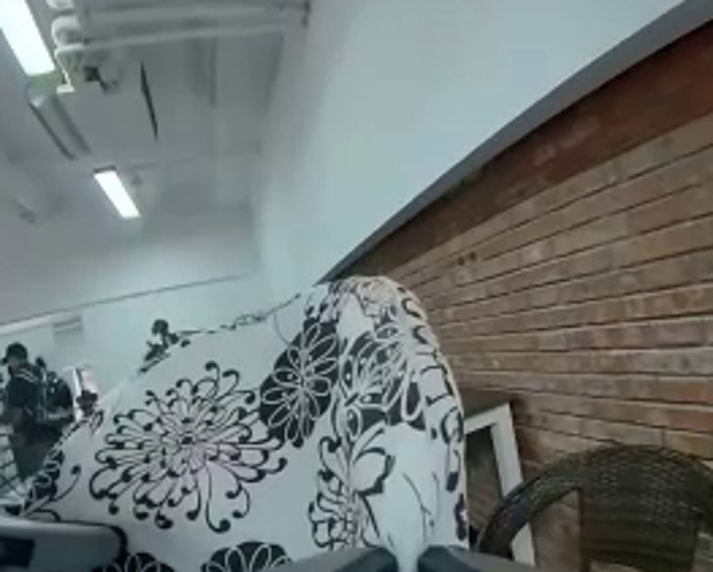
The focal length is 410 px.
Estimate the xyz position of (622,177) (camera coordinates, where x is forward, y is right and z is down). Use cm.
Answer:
(74.9, 54.4, -24.4)

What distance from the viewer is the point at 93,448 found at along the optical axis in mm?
267

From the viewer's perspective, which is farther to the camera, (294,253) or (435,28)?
(294,253)

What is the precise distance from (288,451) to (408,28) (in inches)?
52.53

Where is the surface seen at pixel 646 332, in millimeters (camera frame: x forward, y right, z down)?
(725, 604, 82)

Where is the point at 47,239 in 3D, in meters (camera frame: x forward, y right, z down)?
(4.570, -3.774, -0.653)

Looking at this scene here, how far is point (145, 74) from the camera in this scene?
2439mm

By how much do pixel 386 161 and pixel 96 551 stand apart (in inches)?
56.62

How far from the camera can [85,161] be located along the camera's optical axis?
2.994 m

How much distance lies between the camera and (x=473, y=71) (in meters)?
0.949

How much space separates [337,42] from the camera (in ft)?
5.792

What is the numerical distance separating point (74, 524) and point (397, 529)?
0.248 metres

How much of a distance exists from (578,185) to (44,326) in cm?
587.9

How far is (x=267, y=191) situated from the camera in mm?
3995

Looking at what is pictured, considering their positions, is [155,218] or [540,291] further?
[155,218]

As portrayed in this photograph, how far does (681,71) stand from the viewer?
1.905ft

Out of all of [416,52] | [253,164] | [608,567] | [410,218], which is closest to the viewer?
[608,567]

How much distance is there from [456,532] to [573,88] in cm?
88.1

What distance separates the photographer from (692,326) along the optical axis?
2.042 ft

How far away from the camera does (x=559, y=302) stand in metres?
0.966

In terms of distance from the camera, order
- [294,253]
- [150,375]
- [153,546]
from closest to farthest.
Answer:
[153,546] < [150,375] < [294,253]

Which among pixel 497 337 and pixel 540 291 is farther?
pixel 497 337

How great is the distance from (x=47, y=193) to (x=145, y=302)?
1.703 metres
